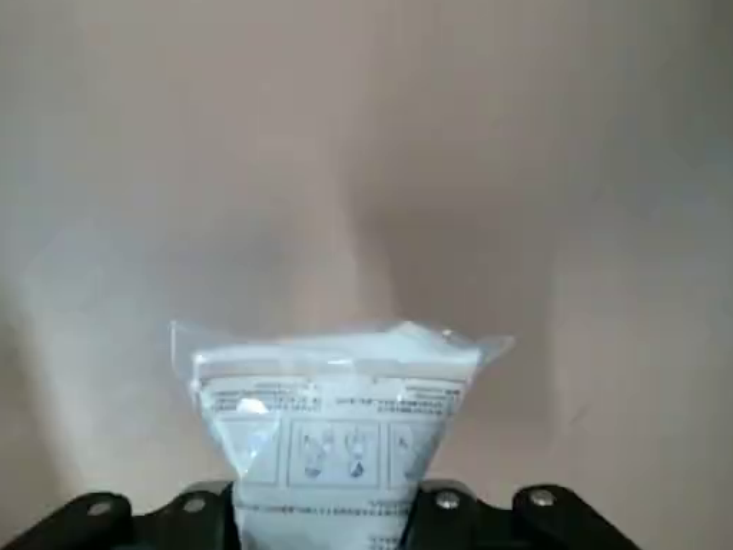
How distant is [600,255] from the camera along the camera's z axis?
0.19 meters

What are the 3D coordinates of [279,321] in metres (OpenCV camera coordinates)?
(-0.032, 0.017, 0.204)

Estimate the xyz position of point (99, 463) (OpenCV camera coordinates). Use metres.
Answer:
(-0.108, 0.076, 0.224)

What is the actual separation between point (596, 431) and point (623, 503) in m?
0.03

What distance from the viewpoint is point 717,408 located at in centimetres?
20.6

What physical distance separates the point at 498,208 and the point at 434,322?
47 mm

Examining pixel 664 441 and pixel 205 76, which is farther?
pixel 664 441

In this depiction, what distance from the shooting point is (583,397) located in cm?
20.7

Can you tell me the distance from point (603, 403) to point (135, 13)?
213 millimetres

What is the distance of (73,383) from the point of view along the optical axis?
0.21m

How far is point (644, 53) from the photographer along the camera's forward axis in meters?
0.17

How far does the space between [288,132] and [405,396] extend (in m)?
0.11

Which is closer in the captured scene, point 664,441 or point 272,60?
point 272,60

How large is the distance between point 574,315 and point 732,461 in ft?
0.29

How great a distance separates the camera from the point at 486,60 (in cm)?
17.6

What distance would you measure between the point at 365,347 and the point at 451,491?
1.32 inches

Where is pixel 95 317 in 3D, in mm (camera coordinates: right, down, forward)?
(-101, 16, 207)

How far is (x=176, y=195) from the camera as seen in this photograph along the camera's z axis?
193 millimetres

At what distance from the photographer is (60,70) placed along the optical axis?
0.598 ft

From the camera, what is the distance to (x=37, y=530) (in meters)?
0.10
